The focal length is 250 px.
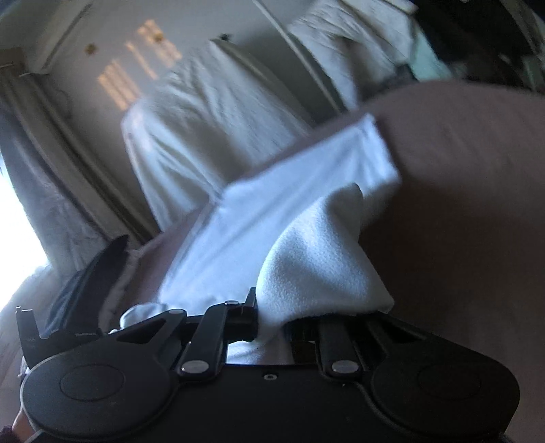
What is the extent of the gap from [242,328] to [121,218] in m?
1.479

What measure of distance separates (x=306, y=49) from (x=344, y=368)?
1065 mm

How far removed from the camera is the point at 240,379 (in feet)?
0.176

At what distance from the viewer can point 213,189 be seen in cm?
94.7

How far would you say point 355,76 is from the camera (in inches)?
30.77

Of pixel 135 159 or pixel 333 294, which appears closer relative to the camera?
pixel 333 294

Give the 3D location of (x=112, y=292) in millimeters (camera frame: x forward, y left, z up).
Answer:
(588, 447, -171)

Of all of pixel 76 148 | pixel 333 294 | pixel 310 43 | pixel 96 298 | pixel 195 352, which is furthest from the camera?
pixel 76 148

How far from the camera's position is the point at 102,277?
572 millimetres

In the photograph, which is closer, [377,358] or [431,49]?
[377,358]

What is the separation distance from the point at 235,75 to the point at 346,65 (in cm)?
41.6

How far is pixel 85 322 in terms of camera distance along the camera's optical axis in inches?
17.78

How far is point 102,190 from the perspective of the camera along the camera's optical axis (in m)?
1.219

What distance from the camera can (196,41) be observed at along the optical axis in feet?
3.073

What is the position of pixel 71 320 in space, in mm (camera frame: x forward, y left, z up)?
(417, 471, -209)

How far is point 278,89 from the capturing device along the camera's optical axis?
84.6 centimetres

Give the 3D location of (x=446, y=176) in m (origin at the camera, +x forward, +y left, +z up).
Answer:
(0.248, -0.213, 0.067)

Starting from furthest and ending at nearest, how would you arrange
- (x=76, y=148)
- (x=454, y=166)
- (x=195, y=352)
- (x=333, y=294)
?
(x=76, y=148) > (x=454, y=166) > (x=333, y=294) > (x=195, y=352)

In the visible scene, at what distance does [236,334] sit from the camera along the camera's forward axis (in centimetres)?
8.8

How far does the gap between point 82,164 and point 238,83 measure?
106.2 cm

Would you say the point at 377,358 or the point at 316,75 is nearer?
the point at 377,358

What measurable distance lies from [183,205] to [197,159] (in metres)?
0.217

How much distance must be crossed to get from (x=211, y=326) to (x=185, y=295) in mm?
350
